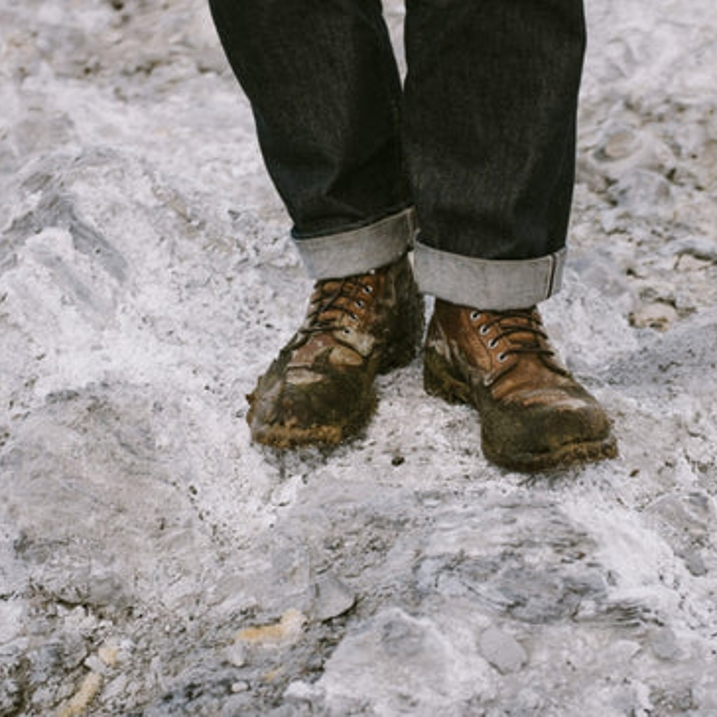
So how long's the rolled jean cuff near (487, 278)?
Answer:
0.18 m
